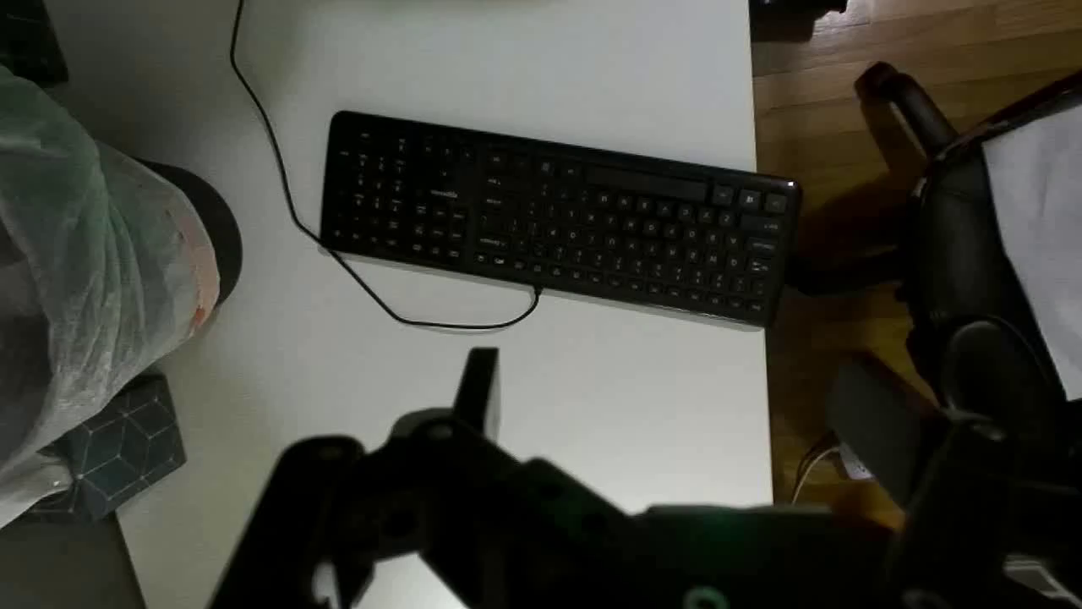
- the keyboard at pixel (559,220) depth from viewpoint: 23.3 inches.
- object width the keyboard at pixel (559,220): 5.4 inches.
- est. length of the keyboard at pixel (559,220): 17.9 inches.
